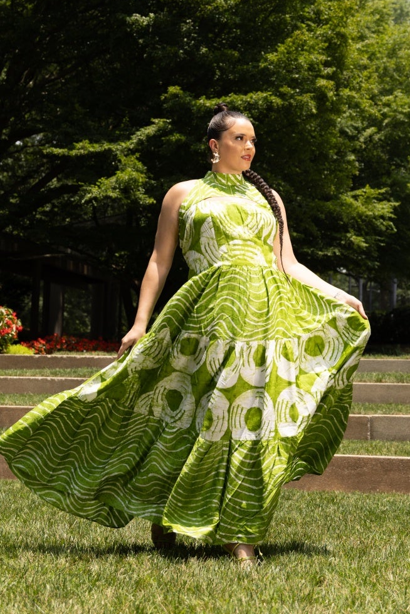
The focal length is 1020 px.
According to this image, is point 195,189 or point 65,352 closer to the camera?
point 195,189

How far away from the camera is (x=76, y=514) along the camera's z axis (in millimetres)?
5431

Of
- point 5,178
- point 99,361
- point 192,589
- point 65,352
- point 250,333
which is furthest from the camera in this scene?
point 5,178

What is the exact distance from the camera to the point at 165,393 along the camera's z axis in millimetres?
5408

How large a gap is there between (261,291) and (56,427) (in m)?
1.29

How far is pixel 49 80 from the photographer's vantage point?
26.8m

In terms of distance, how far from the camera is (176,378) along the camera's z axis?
5.40 metres

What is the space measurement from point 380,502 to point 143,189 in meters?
15.0

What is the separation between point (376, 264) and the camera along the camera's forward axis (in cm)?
3062

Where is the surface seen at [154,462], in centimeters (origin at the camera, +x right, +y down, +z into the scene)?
(-25, 78, 531)

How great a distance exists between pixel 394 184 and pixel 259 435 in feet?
83.5

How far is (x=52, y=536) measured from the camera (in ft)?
18.5

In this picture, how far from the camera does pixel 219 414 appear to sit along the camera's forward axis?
5.17 metres

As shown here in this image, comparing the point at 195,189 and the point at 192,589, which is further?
the point at 195,189

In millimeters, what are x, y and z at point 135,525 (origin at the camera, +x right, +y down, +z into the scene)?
(-427, 1340, 6485)

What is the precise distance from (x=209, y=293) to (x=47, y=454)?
119cm

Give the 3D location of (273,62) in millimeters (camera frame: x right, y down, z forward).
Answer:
(1512, -5404, 22193)

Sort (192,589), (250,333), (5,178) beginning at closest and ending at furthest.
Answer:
(192,589)
(250,333)
(5,178)

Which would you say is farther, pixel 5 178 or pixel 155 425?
pixel 5 178

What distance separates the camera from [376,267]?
1246 inches

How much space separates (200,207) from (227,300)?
0.57m

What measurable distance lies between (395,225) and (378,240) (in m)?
1.02

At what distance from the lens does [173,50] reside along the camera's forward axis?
2241 centimetres
